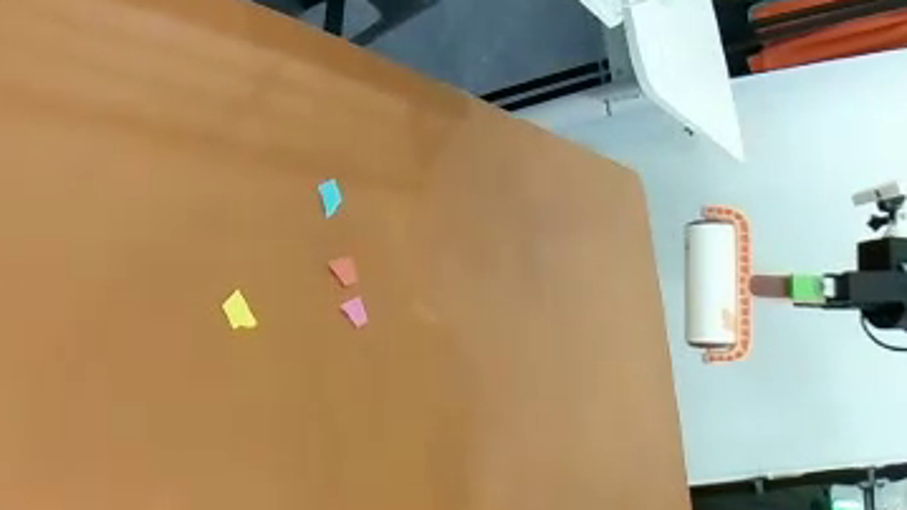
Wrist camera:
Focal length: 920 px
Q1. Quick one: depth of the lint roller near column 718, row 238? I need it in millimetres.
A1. Approximately 742 millimetres.

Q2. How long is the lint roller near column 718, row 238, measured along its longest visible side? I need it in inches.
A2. It comes to about 5.1 inches.

